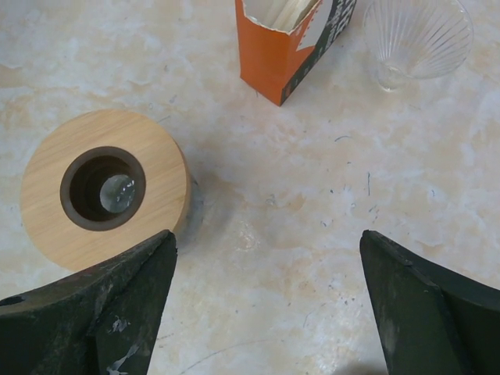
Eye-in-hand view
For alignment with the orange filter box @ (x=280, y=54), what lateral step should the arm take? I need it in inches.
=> right by 0.2in
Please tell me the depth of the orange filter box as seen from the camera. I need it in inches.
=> ~10.4in
